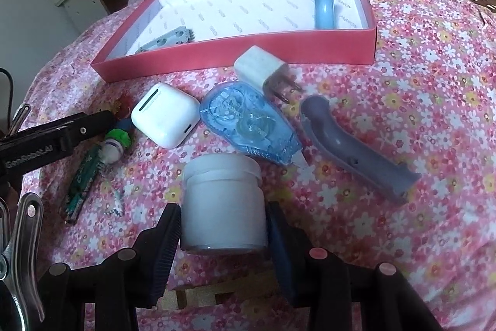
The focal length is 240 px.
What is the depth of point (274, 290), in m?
0.100
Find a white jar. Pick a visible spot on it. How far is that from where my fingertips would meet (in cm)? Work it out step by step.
Where the fingertips would meet: at (226, 213), depth ~ 12.9 cm
White jar: at (222, 211), depth ~ 9.5 cm
Ahead = object depth - fingertip depth = 9.5 - 12.9 = -3.4 cm
Right of the fingertips ~ -0.2 cm
Down from the fingertips ~ -1.0 cm
Distance = sqrt(ahead**2 + right**2 + down**2) = sqrt((-3.4)**2 + (-0.2)**2 + (-1.0)**2) = 3.5 cm
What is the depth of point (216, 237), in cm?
9.1
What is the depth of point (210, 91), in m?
0.168
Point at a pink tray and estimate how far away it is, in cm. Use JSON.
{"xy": [114, 64], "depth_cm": 21.6}
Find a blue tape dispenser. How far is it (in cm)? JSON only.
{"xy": [233, 109], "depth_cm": 15.3}
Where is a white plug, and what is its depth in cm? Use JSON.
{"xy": [257, 67], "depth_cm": 14.6}
